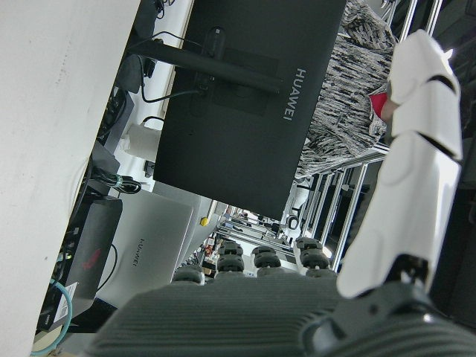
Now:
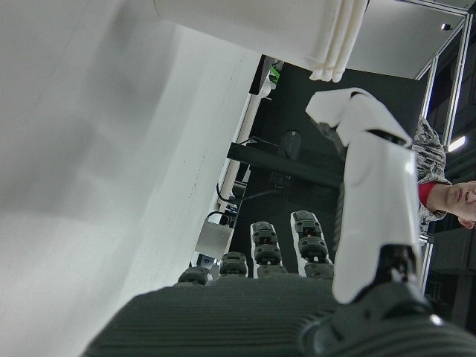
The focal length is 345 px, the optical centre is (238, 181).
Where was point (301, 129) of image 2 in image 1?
[225, 26]
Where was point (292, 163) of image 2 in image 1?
[206, 60]
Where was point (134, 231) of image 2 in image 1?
out of view
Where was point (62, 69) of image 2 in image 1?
out of view
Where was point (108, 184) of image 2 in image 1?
out of view
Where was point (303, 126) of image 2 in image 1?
[226, 22]
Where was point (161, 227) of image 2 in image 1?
[10, 106]
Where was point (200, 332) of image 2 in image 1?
on the gripper
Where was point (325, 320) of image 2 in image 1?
on the gripper
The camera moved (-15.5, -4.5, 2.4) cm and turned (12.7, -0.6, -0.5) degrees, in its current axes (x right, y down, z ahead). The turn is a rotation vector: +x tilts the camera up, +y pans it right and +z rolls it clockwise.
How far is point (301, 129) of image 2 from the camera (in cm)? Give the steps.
Same point in image 1: (225, 26)
Lens distortion: small
Without the rotation = (225, 26) rotated by (-12.7, 0.6, 0.5) degrees = (230, 111)
Disparity in x = 230 - 301 = -71 px
Pixels from centre = 230 - 238 = -8 px
Depth = (focal length * move right - pixels from centre * move ahead) / disparity = (345 * (-15.5) - (-8) * 2.4) / (-71) = (-5347.5 - (-19.2)) / (-71) = -5328.3 / (-71) = 75.0 cm
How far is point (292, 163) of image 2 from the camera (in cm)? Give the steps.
Same point in image 1: (206, 60)
Lens distortion: small
Without the rotation = (206, 60) rotated by (-12.7, 0.6, 0.5) degrees = (212, 141)
Disparity in x = 212 - 292 = -80 px
Pixels from centre = 212 - 238 = -26 px
Depth = (focal length * move right - pixels from centre * move ahead) / disparity = (345 * (-15.5) - (-26) * 2.4) / (-80) = (-5347.5 - (-62.4)) / (-80) = -5285.1 / (-80) = 66.1 cm
